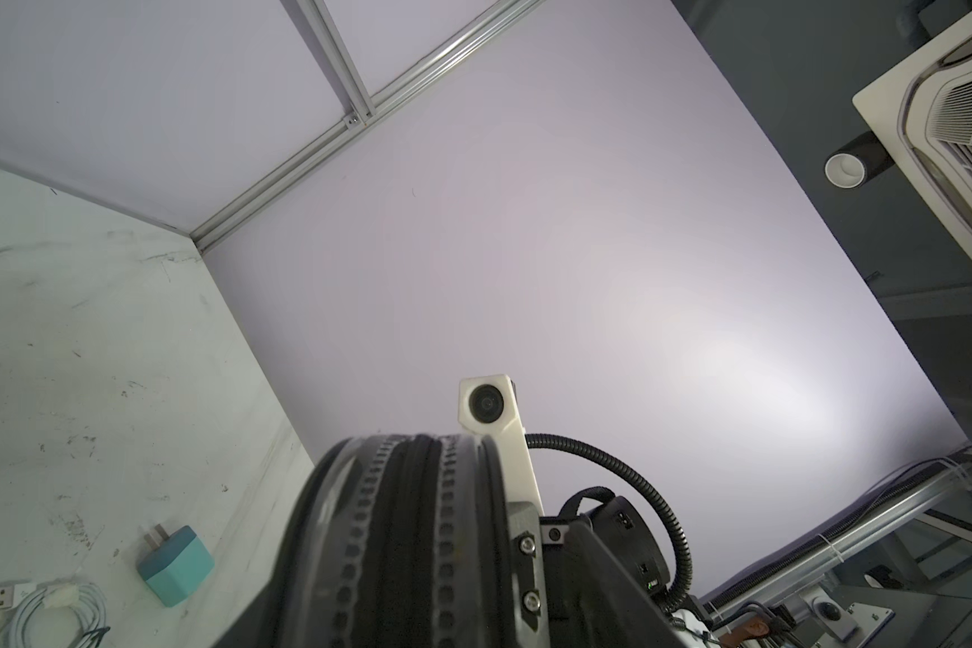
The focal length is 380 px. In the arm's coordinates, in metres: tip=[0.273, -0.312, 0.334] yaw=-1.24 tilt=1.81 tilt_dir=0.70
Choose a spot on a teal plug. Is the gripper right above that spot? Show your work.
Teal plug: pixel (176, 567)
Where the gripper would land: below the image
Offset right in the image ≈ -0.016 m
Offset up in the image ≈ 0.227 m
Image right, in the arm's axes = (cos(yaw), sin(yaw)) = (cos(-1.24), sin(-1.24)) = (0.325, -0.946)
Image up, in the arm's axes = (-sin(yaw), cos(yaw)) = (0.946, 0.325)
Move = offset right * image right + offset up * image up = -0.016 * (0.325, -0.946) + 0.227 * (0.946, 0.325) = (0.210, 0.089) m
Goal = tip + move = (0.273, -0.312) + (0.210, 0.089) = (0.483, -0.223) m
Length of the move = sqrt(0.210^2 + 0.089^2) = 0.228 m
Lined up (within 0.02 m)? 0.228 >= 0.02, so no
